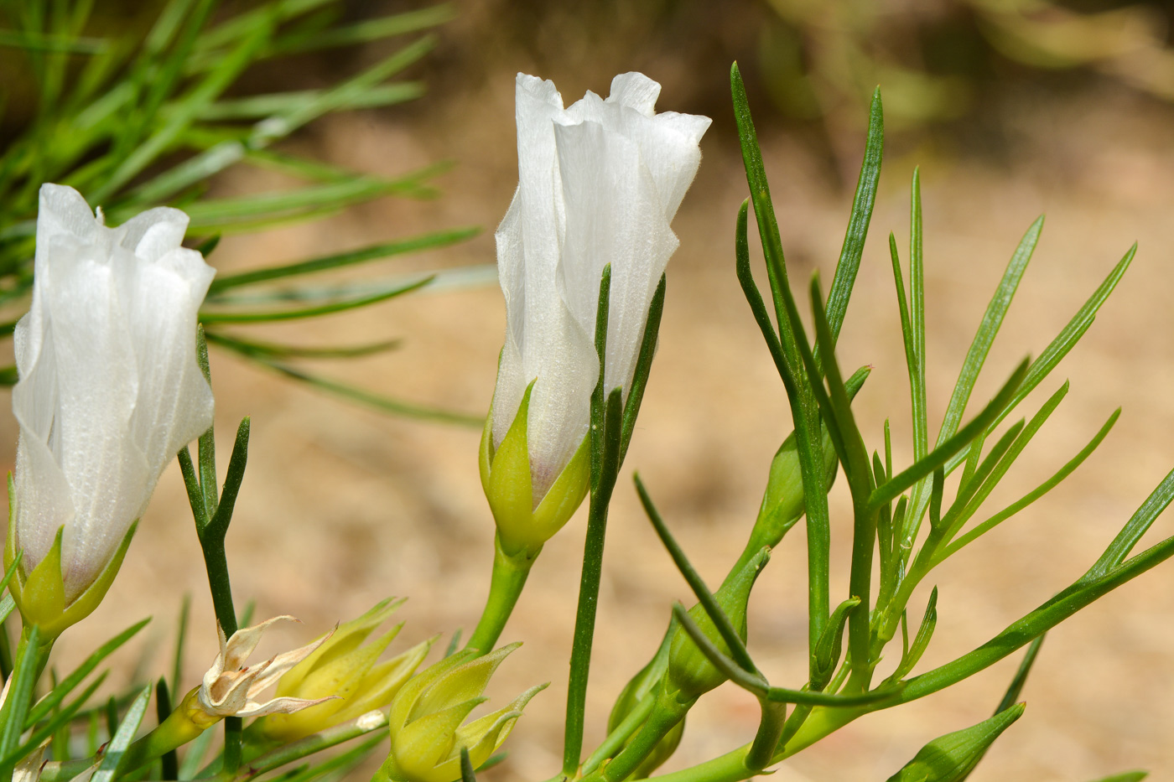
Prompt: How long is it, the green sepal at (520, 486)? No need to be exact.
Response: 1 cm

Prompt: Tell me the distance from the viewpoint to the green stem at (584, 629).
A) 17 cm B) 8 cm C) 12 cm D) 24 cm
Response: B

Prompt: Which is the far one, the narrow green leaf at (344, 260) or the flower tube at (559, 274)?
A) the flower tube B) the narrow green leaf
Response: B

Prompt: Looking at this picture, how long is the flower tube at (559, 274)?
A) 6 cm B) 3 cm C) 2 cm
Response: B

